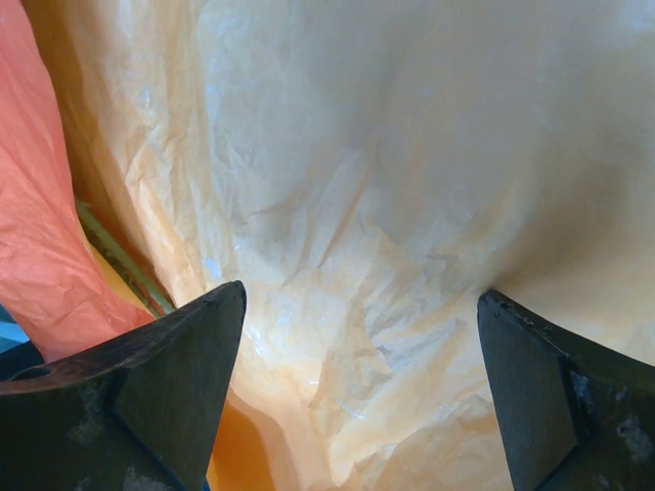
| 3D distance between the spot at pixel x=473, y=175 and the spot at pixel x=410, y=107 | 2.7 centimetres. |
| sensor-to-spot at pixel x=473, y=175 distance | 12.6 centimetres. |
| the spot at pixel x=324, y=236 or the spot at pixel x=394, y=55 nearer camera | The spot at pixel x=394, y=55. |
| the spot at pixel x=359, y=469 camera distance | 23.8 centimetres. |
